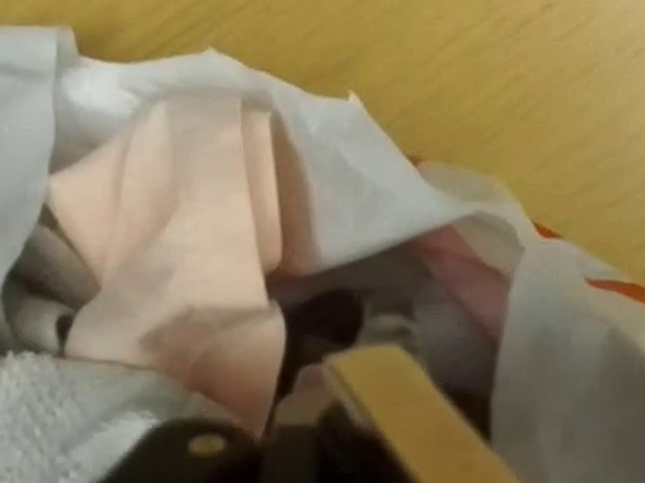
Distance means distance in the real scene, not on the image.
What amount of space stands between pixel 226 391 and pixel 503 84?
138mm

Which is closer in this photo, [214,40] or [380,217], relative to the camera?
[380,217]

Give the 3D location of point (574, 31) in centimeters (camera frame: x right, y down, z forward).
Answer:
(8.1, -6.7, 32.8)

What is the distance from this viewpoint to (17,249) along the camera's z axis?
0.279 metres

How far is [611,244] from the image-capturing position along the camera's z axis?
346 millimetres

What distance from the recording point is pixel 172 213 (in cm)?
27.5

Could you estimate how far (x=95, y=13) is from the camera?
12.65 inches

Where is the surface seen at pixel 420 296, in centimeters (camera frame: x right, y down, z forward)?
(2.5, 1.4, 26.9)

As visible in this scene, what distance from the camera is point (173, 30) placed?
0.323 meters

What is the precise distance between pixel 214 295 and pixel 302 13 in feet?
0.341

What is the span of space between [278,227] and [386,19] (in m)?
0.092

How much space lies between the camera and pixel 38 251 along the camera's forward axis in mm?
298

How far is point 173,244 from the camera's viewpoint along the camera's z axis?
271 millimetres

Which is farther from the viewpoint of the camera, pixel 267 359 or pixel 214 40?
pixel 214 40

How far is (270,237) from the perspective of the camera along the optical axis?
0.268 meters

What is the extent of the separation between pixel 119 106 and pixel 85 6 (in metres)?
0.039

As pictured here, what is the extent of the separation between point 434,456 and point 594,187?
25.0 centimetres

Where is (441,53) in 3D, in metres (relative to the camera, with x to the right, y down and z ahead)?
(0.038, -0.060, 0.328)

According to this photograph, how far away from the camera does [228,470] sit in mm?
110

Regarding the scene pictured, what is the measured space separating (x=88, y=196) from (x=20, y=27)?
69 millimetres
